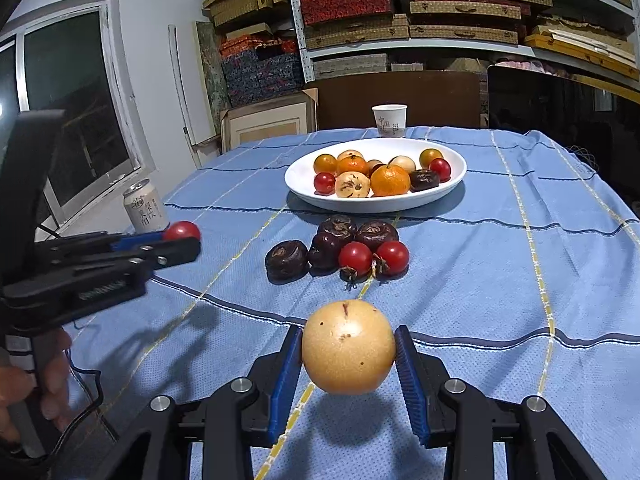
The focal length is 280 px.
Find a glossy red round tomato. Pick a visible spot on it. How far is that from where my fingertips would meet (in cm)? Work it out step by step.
Where the fingertips would meet: pixel (351, 339), depth ≈ 12.9 cm
Glossy red round tomato: pixel (392, 254), depth ≈ 23.3 cm
Ahead = object depth - fingertip depth = 23.3 - 12.9 = 10.4 cm
Right of the fingertips ≈ 3.4 cm
Down from the fingertips ≈ -4.3 cm
Distance = √(ahead² + right² + down²) = √(10.4² + 3.4² + (-4.3)²) = 11.8 cm
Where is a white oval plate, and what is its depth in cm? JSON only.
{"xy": [301, 174], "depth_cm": 40.3}
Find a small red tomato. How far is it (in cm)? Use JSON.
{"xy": [439, 164], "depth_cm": 34.8}
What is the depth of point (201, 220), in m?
0.39
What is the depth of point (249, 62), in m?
1.31
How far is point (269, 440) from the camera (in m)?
0.06
